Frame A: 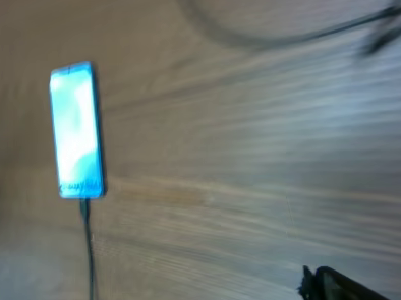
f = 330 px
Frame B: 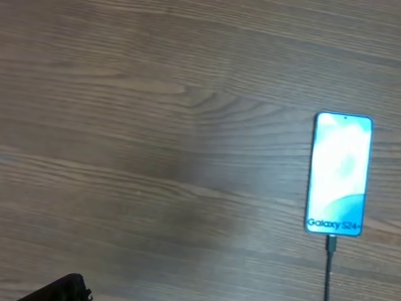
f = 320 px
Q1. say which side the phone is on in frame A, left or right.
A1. left

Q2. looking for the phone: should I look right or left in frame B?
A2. right

